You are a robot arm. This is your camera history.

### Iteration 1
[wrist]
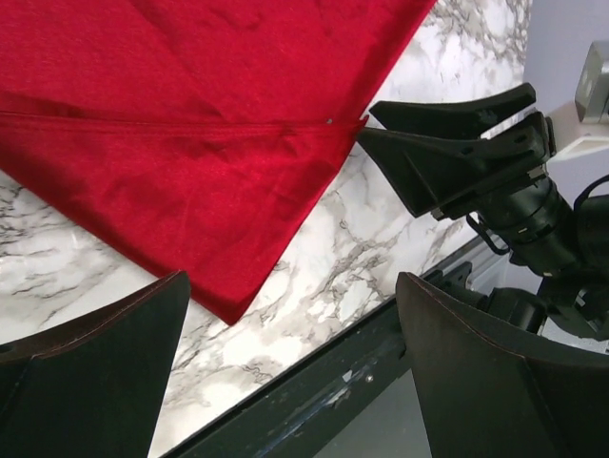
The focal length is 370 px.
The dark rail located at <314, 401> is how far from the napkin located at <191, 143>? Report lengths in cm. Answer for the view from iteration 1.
30.7 centimetres.
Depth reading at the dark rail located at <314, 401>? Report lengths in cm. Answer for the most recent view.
40.9 centimetres.

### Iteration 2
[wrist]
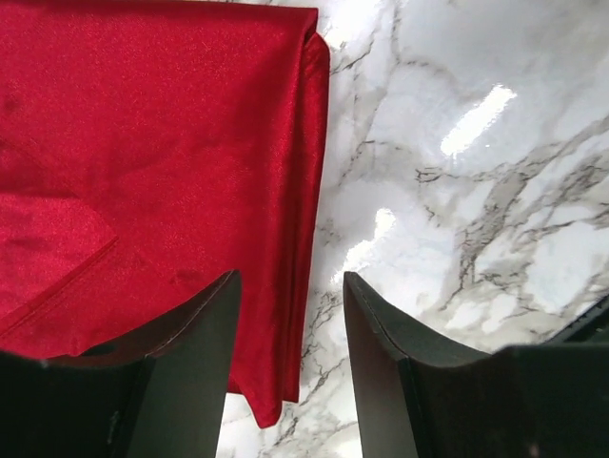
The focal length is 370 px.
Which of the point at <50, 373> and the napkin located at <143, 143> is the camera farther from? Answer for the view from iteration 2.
The napkin located at <143, 143>.
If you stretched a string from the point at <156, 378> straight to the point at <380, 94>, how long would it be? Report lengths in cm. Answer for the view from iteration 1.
33.9 centimetres.
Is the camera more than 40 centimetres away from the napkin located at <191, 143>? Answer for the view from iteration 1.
No.
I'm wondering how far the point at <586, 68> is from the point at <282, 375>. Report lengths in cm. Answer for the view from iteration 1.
35.1 centimetres.
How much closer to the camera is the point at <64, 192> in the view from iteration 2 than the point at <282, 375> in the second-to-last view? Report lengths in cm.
15.9 centimetres.
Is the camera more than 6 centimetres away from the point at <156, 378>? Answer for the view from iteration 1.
Yes.
